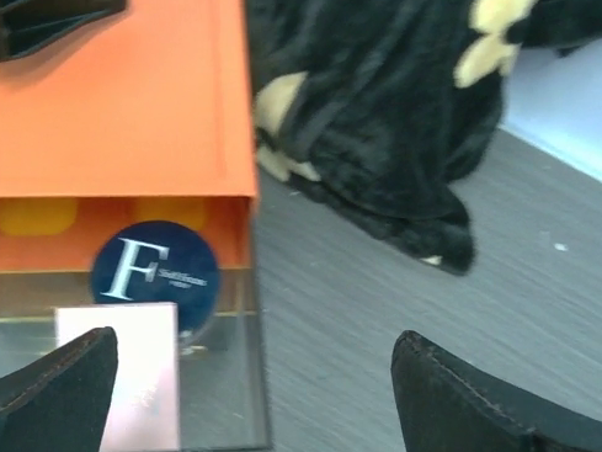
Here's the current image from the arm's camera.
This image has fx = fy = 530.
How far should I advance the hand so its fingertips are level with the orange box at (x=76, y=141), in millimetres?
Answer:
122 mm
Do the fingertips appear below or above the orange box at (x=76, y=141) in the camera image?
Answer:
below
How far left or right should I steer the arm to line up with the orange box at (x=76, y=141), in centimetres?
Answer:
left by 8.1 cm
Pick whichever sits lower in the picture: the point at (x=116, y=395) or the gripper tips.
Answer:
the point at (x=116, y=395)
